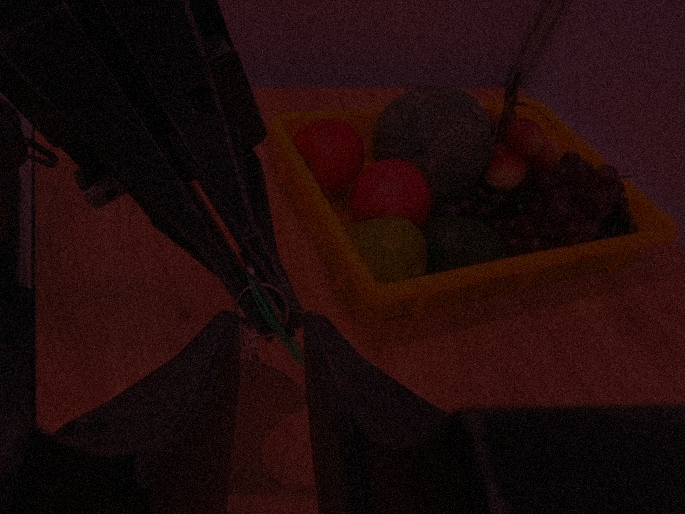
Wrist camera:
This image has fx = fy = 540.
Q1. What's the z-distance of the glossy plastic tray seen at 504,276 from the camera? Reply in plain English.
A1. I'd estimate 46 cm.

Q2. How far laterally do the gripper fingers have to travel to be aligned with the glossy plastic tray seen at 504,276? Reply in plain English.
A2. Roughly 20 cm right for the glossy plastic tray seen at 504,276.

